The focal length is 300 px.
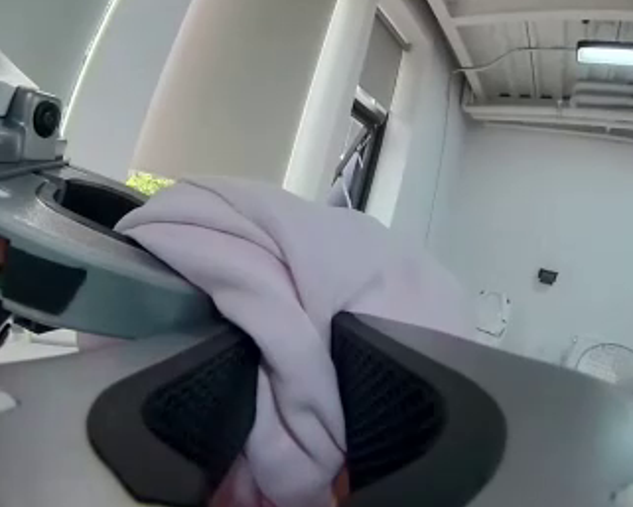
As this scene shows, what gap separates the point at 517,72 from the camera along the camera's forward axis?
7.459 feet

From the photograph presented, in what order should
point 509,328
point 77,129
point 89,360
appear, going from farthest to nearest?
point 509,328, point 77,129, point 89,360

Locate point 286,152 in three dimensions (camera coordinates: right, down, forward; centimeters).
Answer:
(-15.0, -50.3, 144.1)

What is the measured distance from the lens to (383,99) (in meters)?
1.99

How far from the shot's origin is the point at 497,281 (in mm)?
2962

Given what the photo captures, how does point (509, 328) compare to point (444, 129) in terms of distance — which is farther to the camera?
point (509, 328)

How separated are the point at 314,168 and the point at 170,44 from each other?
87.1cm

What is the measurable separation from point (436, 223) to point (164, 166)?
261.0cm

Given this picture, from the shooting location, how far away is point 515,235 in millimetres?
2851

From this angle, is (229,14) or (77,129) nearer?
(77,129)

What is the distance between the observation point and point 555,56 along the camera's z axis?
1837 mm

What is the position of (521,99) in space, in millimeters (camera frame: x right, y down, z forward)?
(2374, -1592, 2700)

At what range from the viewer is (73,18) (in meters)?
0.56

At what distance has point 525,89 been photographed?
254.9cm

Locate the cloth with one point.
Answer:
(271, 265)

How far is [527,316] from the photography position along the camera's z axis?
2.78 metres

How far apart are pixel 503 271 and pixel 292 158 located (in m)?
2.63

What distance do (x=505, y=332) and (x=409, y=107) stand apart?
8.108ft
